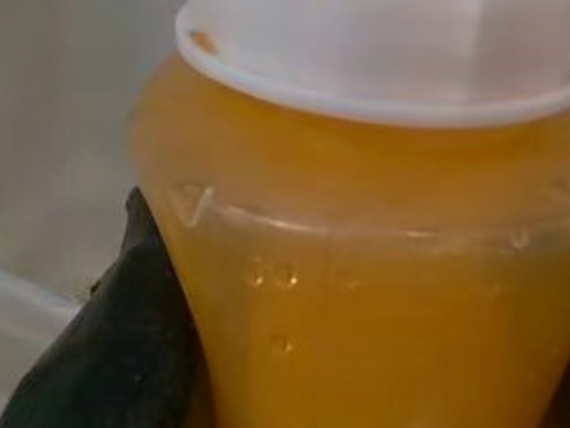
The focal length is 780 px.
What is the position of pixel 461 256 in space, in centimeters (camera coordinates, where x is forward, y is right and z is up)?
(5.6, 1.3, -0.3)

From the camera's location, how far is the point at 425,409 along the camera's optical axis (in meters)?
0.063

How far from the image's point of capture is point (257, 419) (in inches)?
2.65

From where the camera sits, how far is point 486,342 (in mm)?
60

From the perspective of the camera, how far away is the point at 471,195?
5.8 cm

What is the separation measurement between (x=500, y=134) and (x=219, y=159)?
22 millimetres

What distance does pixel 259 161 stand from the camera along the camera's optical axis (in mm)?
59

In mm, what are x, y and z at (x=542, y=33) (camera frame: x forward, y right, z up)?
(56, 19, 14)

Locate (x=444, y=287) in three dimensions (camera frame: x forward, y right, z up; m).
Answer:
(0.057, 0.012, -0.005)

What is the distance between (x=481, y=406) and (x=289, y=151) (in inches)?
1.05

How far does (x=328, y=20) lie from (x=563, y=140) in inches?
0.92

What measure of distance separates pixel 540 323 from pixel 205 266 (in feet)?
0.089

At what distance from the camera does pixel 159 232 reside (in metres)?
0.067

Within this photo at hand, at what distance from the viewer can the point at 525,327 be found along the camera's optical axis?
0.061 meters

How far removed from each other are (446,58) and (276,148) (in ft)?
0.048

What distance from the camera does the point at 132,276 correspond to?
0.215 ft

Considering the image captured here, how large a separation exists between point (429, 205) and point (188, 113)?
0.021m

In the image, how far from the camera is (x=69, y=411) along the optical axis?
2.28 inches
